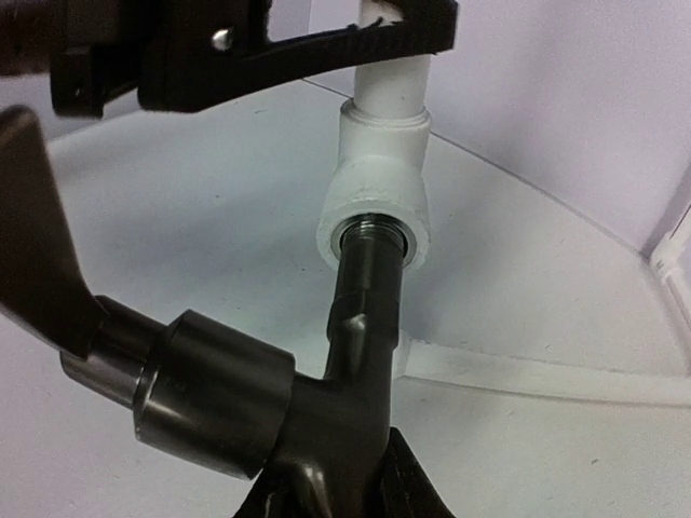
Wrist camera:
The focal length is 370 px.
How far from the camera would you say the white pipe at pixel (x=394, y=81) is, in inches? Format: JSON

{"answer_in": 4.3}

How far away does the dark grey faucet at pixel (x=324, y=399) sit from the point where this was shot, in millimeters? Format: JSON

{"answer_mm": 78}

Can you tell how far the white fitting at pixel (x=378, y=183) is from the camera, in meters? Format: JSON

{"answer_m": 0.120}

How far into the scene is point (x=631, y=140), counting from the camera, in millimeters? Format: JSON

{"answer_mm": 384}

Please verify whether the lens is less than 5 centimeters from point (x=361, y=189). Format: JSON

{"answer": false}

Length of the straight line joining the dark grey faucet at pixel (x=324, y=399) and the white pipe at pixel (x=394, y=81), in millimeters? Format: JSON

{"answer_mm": 97}

